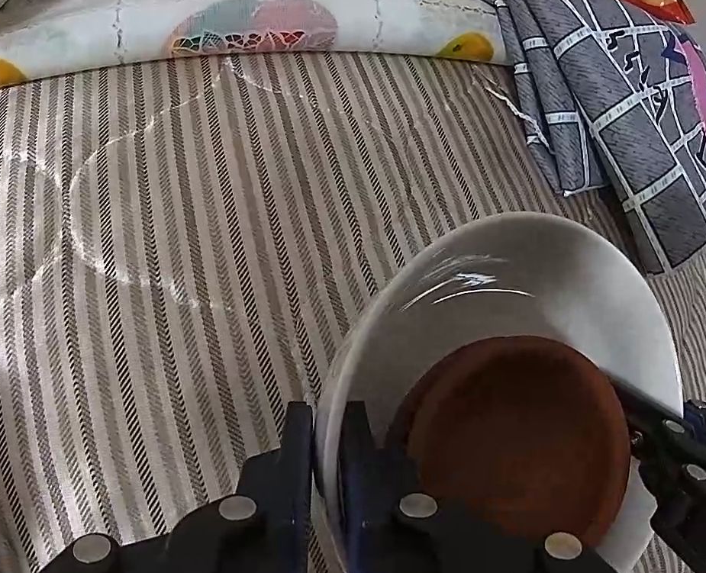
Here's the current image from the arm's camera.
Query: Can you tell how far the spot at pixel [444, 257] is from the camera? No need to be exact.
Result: 118mm.
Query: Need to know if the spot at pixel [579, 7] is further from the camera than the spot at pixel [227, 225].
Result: Yes.
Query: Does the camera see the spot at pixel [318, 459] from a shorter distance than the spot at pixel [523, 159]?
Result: Yes.
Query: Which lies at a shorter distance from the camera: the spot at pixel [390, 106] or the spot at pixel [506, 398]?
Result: The spot at pixel [506, 398].
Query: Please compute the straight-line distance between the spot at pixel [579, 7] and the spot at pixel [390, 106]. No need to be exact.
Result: 133mm.
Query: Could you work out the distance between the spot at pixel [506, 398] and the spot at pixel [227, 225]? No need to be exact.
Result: 114mm.
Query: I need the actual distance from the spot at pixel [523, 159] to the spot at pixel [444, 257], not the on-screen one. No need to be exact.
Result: 154mm.
